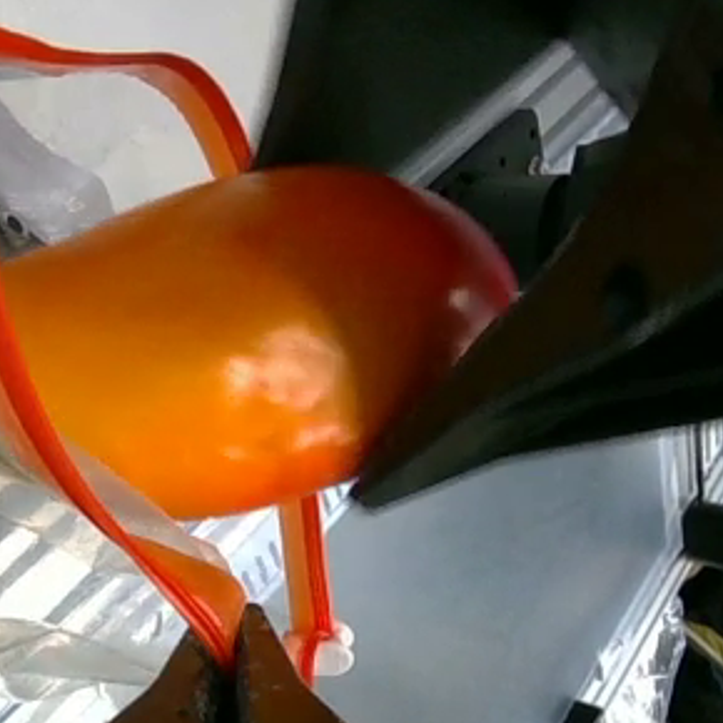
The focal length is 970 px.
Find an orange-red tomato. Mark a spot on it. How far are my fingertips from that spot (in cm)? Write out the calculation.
Where the fingertips would meet: pixel (222, 606), depth ≈ 14.9 cm
Orange-red tomato: pixel (225, 340), depth ≈ 15.0 cm
Forward = object depth − fingertip depth = 15.0 − 14.9 = 0.1 cm
Right of the fingertips ≈ 0.0 cm
Down from the fingertips ≈ -4.1 cm
Straight-line distance = √(forward² + right² + down²) = √(0.1² + 0.0² + (-4.1)²) = 4.1 cm
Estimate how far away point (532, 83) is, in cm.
60.6
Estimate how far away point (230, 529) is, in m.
0.46
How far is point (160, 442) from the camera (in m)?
0.15
